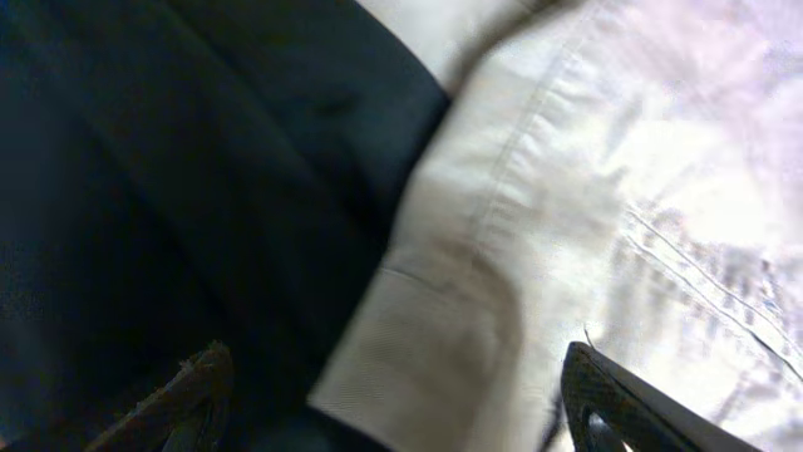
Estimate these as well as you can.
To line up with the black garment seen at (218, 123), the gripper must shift left.
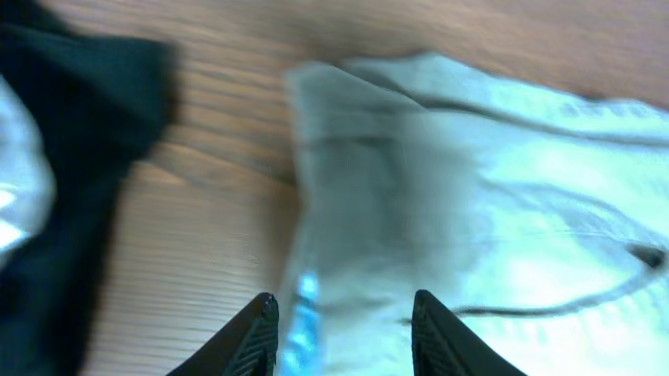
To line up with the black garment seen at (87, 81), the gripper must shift left.
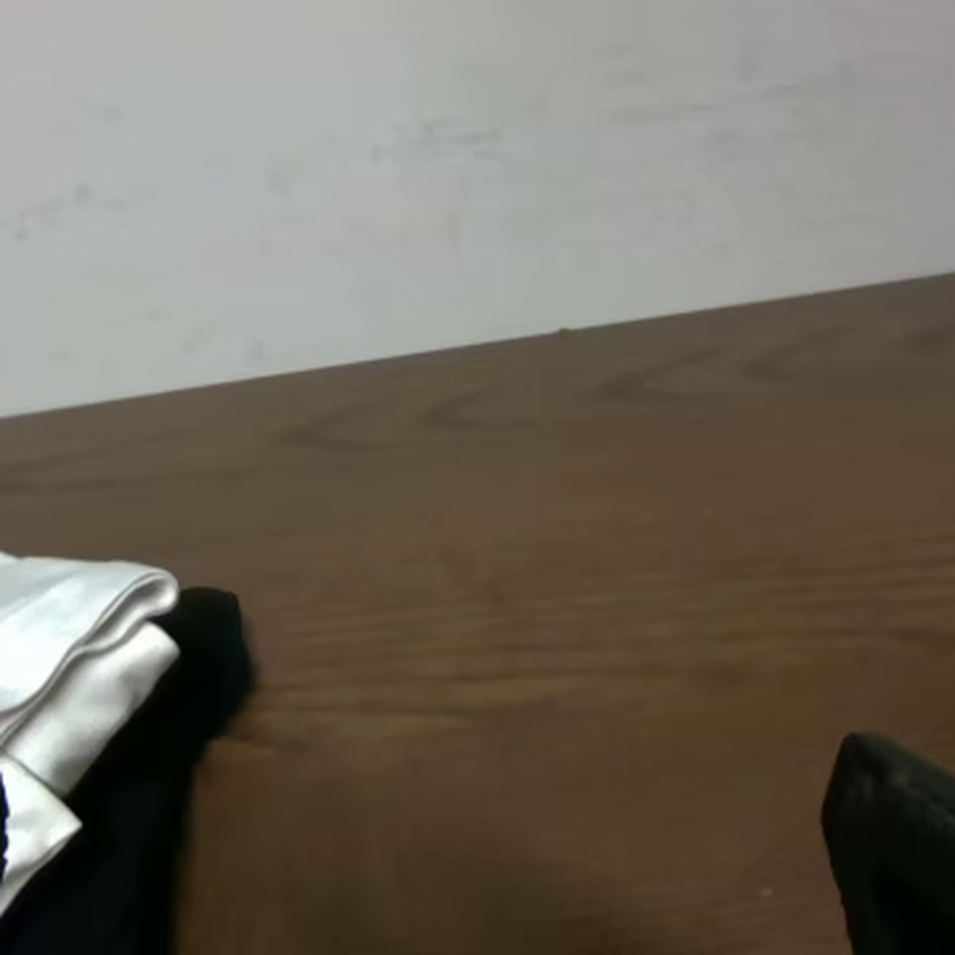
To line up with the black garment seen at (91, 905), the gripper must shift left.
